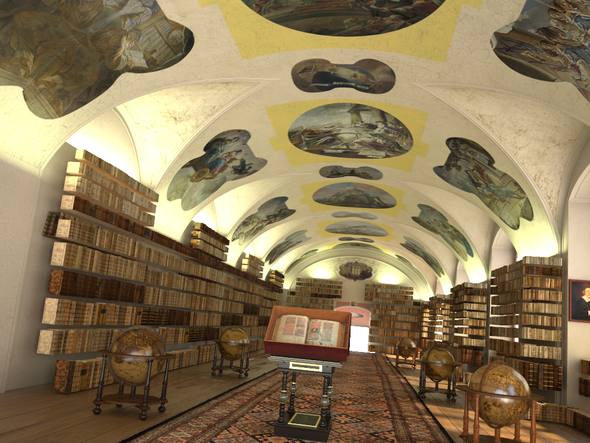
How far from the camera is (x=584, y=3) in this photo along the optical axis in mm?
7489

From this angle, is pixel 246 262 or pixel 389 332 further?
pixel 389 332

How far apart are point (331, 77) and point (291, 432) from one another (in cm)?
813

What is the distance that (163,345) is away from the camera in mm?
8850

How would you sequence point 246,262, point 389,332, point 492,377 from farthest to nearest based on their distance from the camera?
1. point 389,332
2. point 246,262
3. point 492,377

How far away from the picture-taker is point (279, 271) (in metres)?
37.7

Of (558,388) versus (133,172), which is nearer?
(558,388)

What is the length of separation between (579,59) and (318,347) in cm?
618

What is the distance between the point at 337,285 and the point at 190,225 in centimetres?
2144

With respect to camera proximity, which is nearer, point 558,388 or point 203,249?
point 558,388

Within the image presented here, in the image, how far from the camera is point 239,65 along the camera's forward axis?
1159cm

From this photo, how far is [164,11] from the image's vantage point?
9.26m

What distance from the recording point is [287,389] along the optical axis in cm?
1317

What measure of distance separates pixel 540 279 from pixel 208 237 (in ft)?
36.7

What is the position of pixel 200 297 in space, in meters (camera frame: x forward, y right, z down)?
(18.60, -3.36, 2.72)

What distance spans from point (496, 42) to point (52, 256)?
30.4 feet

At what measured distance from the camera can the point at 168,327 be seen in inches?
635

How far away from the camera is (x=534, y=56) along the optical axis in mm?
9172

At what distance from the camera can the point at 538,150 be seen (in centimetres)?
1266

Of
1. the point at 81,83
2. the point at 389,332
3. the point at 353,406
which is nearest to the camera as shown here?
the point at 81,83

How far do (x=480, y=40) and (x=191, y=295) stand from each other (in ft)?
39.6

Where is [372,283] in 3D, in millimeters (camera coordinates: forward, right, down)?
(38503, 5719, 4530)

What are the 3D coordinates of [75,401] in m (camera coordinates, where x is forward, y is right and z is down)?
(9.21, -3.90, 3.19)
